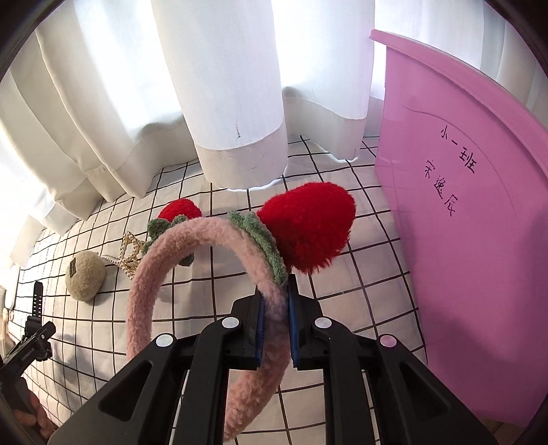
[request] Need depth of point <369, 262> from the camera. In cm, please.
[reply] The depth is 19.5 cm.
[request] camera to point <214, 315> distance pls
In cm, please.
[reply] It's 18.1 cm away.
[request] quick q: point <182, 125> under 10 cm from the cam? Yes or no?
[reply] No
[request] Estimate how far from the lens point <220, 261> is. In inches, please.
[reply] About 8.3 in.
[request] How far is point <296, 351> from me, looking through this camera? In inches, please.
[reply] Around 2.6 in.
